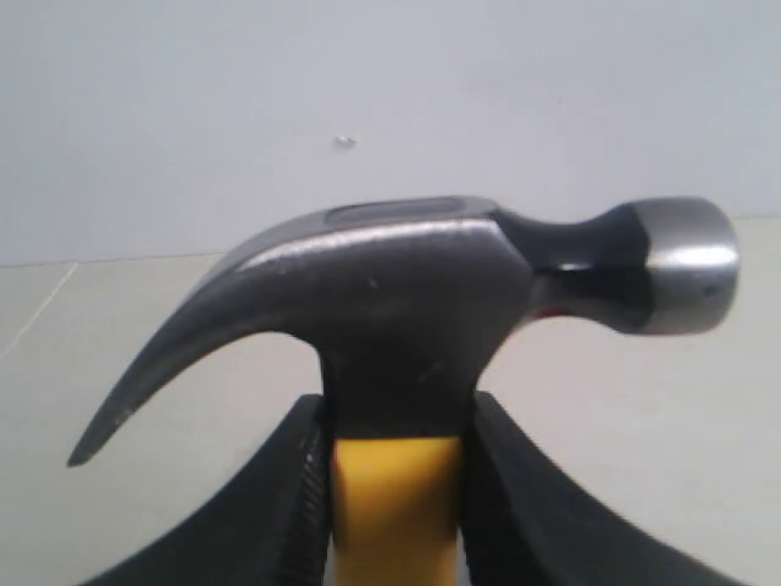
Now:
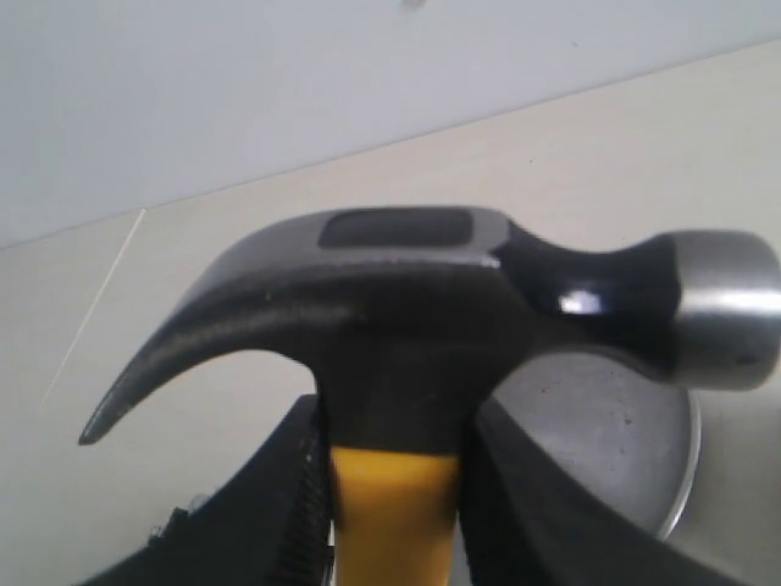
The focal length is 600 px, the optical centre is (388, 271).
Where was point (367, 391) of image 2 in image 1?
moved
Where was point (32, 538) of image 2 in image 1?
out of view
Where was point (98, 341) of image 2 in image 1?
[18, 389]
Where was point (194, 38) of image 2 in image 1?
[160, 135]
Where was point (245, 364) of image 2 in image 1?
[155, 438]
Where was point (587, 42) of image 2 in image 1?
[495, 200]
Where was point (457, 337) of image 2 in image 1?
moved
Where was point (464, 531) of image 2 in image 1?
on the gripper
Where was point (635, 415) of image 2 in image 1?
hidden
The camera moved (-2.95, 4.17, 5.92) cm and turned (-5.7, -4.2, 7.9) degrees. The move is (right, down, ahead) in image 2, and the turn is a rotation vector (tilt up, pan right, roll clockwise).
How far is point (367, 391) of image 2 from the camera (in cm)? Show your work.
Same point in image 1: it moved, so can't triangulate
Estimated depth ~ 9.2 cm
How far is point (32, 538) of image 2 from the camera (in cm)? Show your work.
Same point in image 1: out of view, so can't triangulate
Estimated depth ~ 59.1 cm
